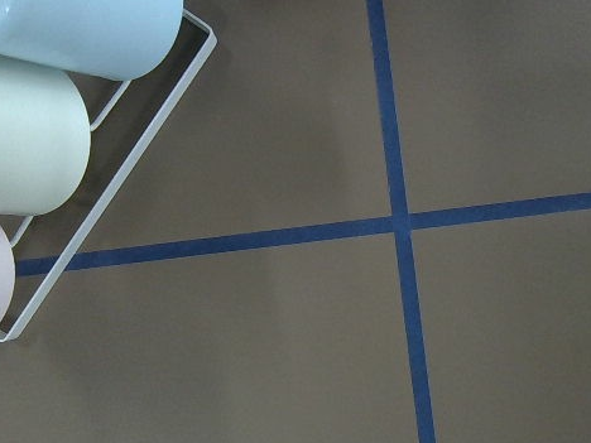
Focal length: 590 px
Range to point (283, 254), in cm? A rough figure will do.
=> about 36 centimeters
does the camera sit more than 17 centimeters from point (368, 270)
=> yes
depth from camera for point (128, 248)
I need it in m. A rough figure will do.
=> about 0.36 meters
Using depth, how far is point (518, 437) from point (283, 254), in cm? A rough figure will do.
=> about 18 centimeters
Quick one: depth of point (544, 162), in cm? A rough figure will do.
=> about 35 centimeters
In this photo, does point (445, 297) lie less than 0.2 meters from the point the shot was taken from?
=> no
